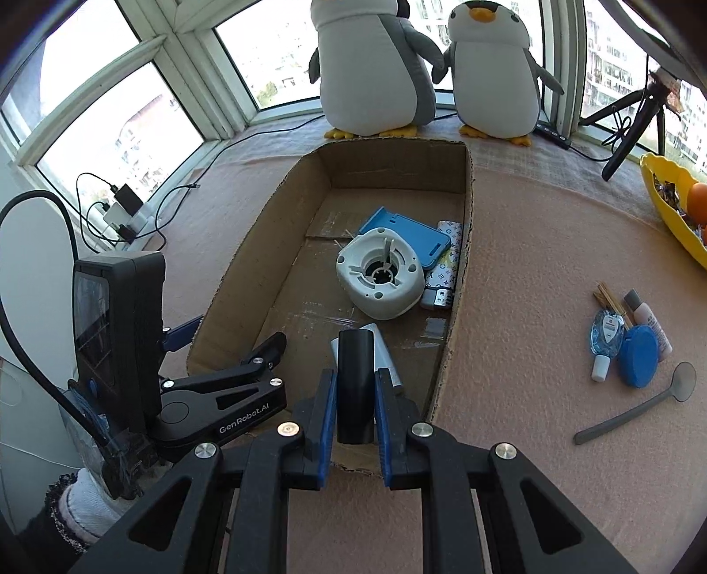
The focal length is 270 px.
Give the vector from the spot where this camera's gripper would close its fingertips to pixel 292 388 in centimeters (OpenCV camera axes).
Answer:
(-5.0, 2.7, 7.2)

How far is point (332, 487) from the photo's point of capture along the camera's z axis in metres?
0.161

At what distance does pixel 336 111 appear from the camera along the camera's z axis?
0.332m

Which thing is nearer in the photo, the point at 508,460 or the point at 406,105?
the point at 508,460

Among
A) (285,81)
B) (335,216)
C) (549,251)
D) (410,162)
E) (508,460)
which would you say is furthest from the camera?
(285,81)

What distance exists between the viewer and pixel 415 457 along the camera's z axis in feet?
0.234

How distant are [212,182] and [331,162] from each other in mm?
308

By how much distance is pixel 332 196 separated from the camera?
291 millimetres

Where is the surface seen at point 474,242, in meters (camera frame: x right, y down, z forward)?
(0.106, -0.056, 0.222)

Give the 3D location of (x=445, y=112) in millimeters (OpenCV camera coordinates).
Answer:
(149, -320, 349)

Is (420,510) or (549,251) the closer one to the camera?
(420,510)

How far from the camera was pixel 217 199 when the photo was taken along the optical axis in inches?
15.36

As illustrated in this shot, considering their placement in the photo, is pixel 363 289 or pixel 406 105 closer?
pixel 363 289

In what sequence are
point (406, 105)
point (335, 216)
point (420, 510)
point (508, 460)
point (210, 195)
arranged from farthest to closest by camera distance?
point (210, 195), point (406, 105), point (335, 216), point (420, 510), point (508, 460)

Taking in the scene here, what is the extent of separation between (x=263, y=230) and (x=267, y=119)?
1.600ft

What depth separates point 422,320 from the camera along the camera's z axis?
0.647 ft

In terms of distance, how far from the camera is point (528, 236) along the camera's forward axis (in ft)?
0.689

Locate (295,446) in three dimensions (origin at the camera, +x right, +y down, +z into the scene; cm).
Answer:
(-1.8, 4.3, 7.4)

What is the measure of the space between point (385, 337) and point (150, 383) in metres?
0.156

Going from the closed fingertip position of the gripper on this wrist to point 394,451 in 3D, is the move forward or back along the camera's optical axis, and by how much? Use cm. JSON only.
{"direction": "back", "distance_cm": 5.6}

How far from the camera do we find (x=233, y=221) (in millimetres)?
339

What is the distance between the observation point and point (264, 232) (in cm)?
22.5

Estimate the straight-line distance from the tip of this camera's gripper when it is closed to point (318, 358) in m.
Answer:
0.082

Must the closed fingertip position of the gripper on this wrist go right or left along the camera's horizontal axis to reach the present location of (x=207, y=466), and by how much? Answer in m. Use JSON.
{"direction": "left", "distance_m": 0.042}

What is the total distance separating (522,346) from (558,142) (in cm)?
33.3

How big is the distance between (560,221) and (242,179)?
45.4cm

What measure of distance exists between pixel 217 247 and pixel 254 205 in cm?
7.8
